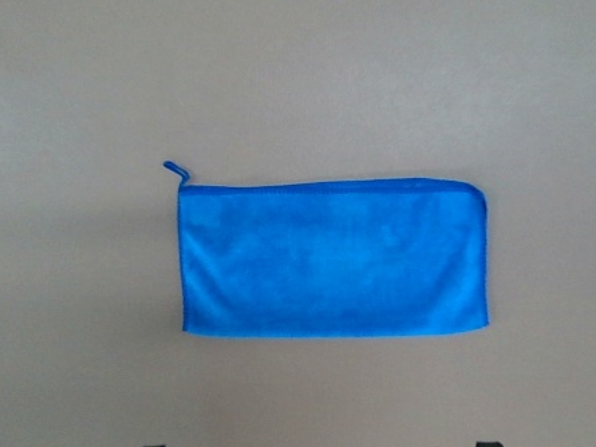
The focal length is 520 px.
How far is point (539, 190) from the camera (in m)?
0.481
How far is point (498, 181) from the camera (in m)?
0.480
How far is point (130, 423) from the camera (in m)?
0.539
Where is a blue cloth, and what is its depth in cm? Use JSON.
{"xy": [370, 256], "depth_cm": 49.7}
